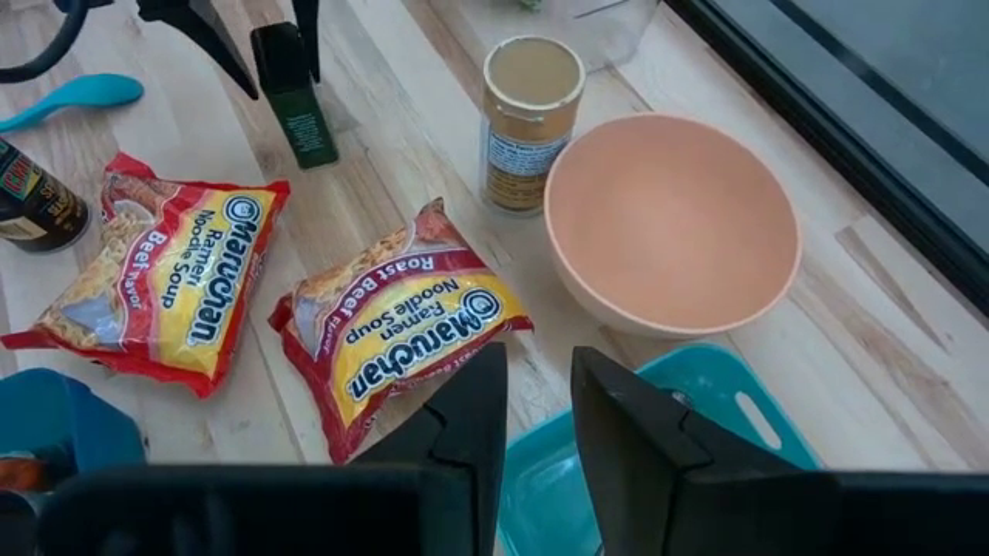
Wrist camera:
Input: Are the gripper's fingertips right or left of the peach bowl seen at x=671, y=221 from this viewpoint?
Output: left
Input: To put the peach bowl seen at x=671, y=221 at the teal tray seen at x=547, y=525, which way in the frame must it move? Answer with up or down.
Output: down
Input: Relative to the gripper, is the teal tray seen at x=547, y=525 positioned on the left or the right in this image?
Output: right
Input: Say the robot moves its gripper 200 mm forward in the direction it's pointing. Would the fingertips end up past where they'd be level with the peach bowl seen at x=671, y=221? True or false?
Output: false
